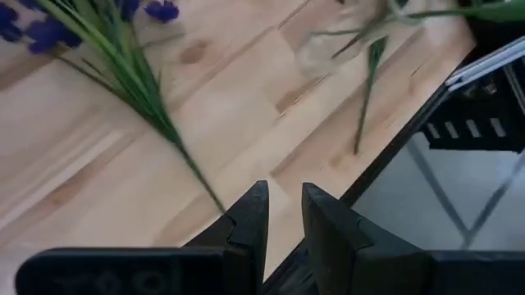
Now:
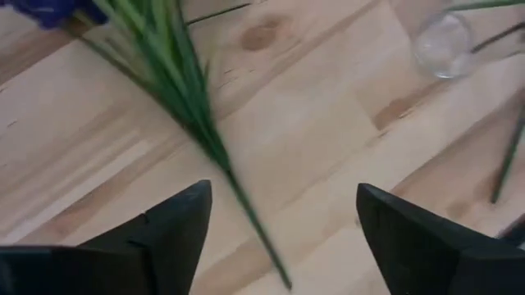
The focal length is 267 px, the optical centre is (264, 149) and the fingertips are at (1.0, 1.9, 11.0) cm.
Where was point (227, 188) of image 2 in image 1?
[181, 159]
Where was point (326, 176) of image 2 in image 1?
[248, 146]
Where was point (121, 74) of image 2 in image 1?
[95, 84]
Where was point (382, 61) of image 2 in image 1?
[278, 68]
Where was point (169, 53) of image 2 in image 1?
[133, 68]
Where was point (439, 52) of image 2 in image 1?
[312, 60]
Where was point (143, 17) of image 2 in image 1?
[114, 45]
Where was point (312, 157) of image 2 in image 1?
[238, 134]
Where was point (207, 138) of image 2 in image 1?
[165, 125]
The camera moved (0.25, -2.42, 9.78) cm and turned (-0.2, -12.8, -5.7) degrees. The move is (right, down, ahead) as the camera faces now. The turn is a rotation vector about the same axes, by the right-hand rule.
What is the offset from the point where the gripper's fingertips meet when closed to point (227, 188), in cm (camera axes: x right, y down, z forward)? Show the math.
Same point in image 1: (181, 159)
Lens distortion: small
Corrected for the turn = (181, 159) rotated by (0.2, 12.8, 5.7) degrees = (243, 153)
Parallax in y = 153 - 188 = -35 px
Pixels from centre = 153 - 149 = 4 px
Depth = (focal length × move down - pixels from centre × move ahead) / parallax = (267 × (-2.42) - 4 × 9.78) / (-35) = (-646.14 - 39.12) / (-35) = -685.26 / (-35) = 19.6 cm
Right of the camera = (x - centre x) × depth / focal length = (227 - 264) × 19.6 / 267 = -2.7 cm
Down from the camera = (y - centre y) × depth / focal length = (188 - 149) × 19.6 / 267 = 2.9 cm
Offset = (right, down, depth) - fingertips = (-2.7, 2.9, 19.6) - (1.0, 1.9, 11.0) = (-3.7, 1.0, 8.6) cm
Would the fingertips close on that exact spot? no
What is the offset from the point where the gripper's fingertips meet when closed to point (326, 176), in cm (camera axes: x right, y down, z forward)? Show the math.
Same point in image 1: (248, 146)
Lens distortion: small
Corrected for the turn = (248, 146) rotated by (0.2, 12.8, 5.7) degrees = (308, 146)
Parallax in y = 146 - 176 = -30 px
Pixels from centre = 146 - 149 = -3 px
Depth = (focal length × move down - pixels from centre × move ahead) / parallax = (267 × (-2.42) - (-3) × 9.78) / (-30) = (-646.14 - (-29.34)) / (-30) = -616.8 / (-30) = 20.6 cm
Right of the camera = (x - centre x) × depth / focal length = (326 - 264) × 20.6 / 267 = 4.8 cm
Down from the camera = (y - centre y) × depth / focal length = (176 - 149) × 20.6 / 267 = 2.1 cm
Offset = (right, down, depth) - fingertips = (4.8, 2.1, 20.6) - (1.0, 1.9, 11.0) = (3.8, 0.2, 9.6) cm
Would the fingertips close on that exact spot? no
